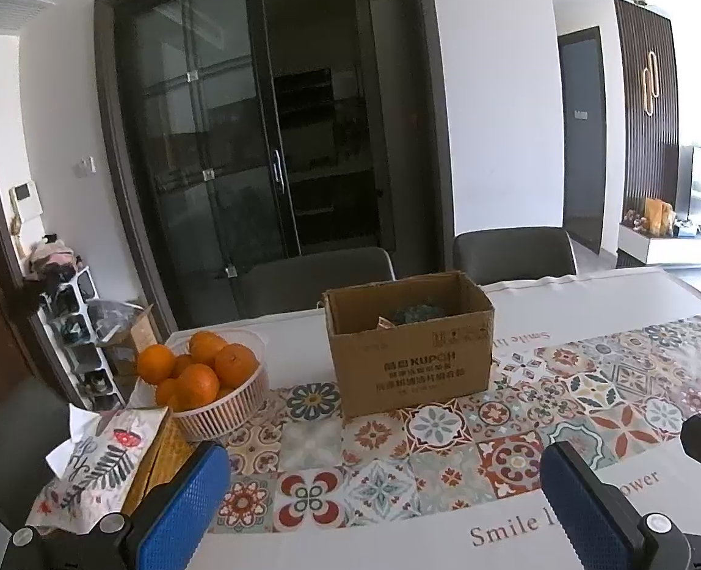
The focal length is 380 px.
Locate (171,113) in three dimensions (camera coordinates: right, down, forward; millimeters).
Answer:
(-866, -850, 1537)

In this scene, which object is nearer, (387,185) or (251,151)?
(251,151)

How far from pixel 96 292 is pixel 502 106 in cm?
221.9

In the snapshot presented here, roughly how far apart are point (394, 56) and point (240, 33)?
73.6 cm

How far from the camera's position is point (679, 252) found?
2121 mm

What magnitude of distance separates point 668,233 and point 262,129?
290.9cm

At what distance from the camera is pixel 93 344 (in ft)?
5.279

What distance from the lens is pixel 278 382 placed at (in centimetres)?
66.6

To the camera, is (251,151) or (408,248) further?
(408,248)

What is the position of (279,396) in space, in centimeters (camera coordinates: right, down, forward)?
(-12.5, 19.1, 62.5)

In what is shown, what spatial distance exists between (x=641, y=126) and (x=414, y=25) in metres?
2.055

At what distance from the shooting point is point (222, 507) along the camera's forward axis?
418mm

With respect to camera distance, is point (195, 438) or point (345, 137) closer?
point (195, 438)

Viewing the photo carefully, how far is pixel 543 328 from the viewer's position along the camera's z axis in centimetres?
69.5

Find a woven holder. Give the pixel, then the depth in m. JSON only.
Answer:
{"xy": [159, 462], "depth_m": 0.405}

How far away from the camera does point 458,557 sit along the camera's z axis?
313 millimetres

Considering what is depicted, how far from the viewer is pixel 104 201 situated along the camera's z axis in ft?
5.123

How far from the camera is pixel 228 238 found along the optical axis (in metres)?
1.799

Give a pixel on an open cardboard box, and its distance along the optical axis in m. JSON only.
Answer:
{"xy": [410, 343], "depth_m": 0.501}
